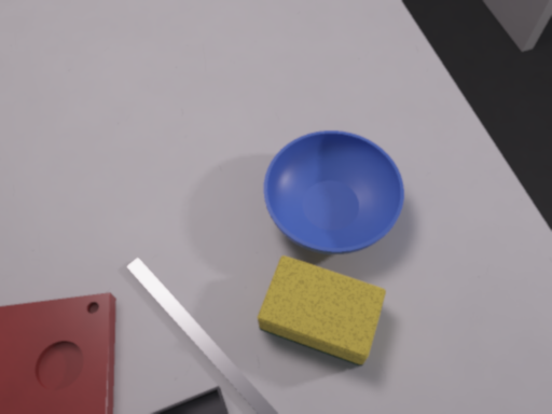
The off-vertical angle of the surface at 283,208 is 54 degrees.
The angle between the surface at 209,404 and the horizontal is 0 degrees.
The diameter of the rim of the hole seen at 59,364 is 40 millimetres.
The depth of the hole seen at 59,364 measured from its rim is 7 millimetres.
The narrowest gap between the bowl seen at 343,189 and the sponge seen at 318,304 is 13 millimetres.
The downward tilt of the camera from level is 62 degrees.
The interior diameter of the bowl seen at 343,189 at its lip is 125 millimetres.
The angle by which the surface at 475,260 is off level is 0 degrees.
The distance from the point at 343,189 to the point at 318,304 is 138 millimetres.
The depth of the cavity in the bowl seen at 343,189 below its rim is 35 millimetres.
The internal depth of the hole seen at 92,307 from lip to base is 8 millimetres.
